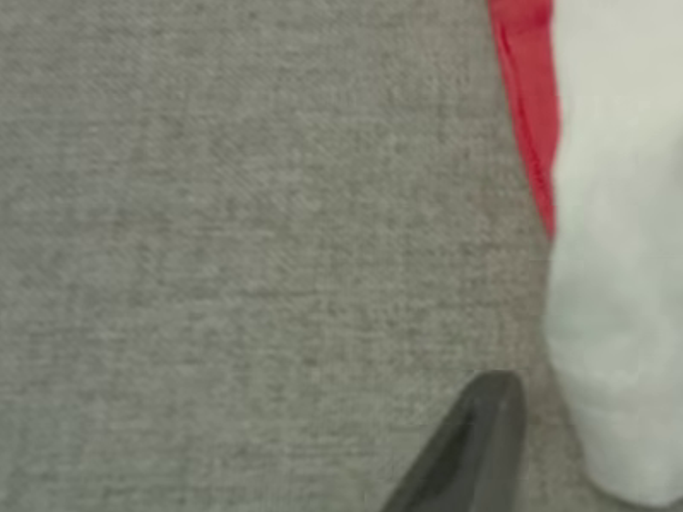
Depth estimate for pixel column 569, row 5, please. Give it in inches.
Looking through the camera, pixel column 569, row 5 is about 4.0 inches away.
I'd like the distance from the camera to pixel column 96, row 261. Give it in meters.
From the viewpoint of this photo, pixel column 96, row 261 is 0.124 meters away.
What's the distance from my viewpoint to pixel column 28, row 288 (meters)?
From the lens, pixel column 28, row 288 is about 0.125 meters away.
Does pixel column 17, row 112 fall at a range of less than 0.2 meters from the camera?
Yes
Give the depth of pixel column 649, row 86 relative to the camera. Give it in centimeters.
Looking through the camera, pixel column 649, row 86 is about 8.8 centimeters away.
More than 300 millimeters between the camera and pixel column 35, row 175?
No
